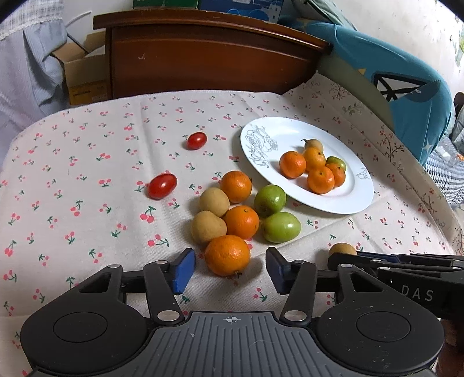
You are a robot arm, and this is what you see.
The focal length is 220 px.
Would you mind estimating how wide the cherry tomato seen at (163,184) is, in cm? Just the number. 2.1
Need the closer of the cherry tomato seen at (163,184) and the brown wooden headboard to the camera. cherry tomato
